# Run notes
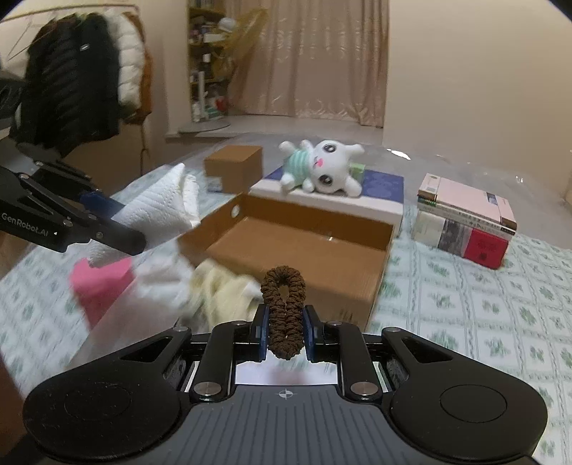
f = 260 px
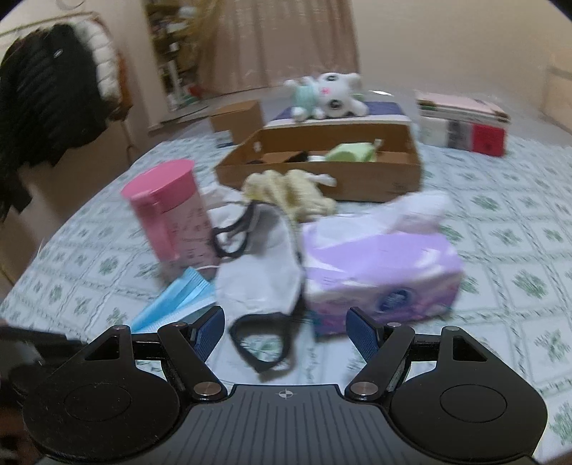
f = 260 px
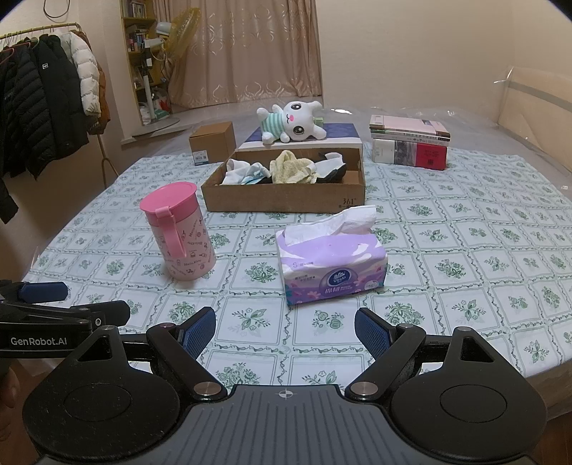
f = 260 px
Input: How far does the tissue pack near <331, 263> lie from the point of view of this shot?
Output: Around 31.6 centimeters
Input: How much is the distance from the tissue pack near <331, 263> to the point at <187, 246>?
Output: Around 21.1 centimeters
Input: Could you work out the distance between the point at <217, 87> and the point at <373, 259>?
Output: Around 234.0 centimeters
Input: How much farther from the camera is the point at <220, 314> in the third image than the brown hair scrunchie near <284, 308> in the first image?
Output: 23.0 centimeters
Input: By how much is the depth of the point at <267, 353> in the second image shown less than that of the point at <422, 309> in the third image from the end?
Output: 14.9 centimeters
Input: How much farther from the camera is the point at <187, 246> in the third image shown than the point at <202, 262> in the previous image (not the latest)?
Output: 7.2 centimeters
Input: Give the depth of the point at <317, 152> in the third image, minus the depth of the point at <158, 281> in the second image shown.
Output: 32.2 centimeters
